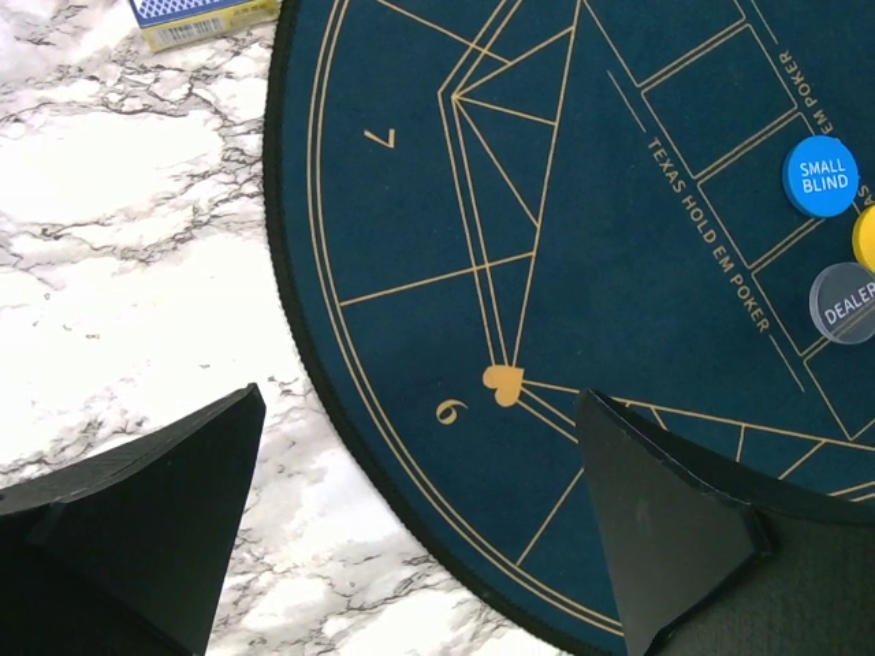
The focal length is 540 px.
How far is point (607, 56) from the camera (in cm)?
30.8
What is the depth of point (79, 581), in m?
0.074
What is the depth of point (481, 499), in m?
0.286
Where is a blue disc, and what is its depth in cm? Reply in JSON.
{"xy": [822, 176], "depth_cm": 32.4}
